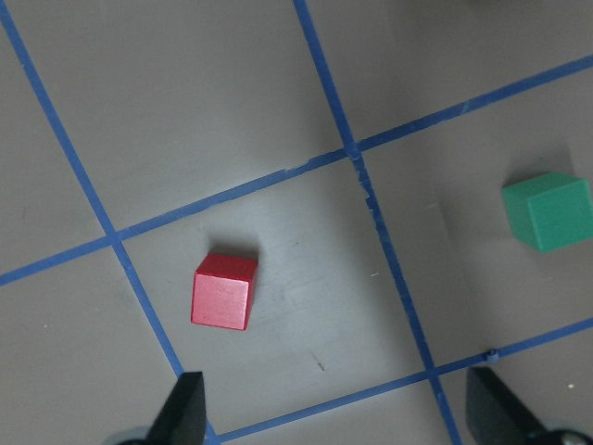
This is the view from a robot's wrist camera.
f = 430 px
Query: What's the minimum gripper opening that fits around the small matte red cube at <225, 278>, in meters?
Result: 0.050 m.
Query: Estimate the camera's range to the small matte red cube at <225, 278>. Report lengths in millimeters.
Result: 359 mm.
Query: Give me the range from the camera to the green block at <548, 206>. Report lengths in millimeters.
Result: 341 mm.
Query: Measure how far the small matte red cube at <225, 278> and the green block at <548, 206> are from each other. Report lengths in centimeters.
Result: 26.7 cm.
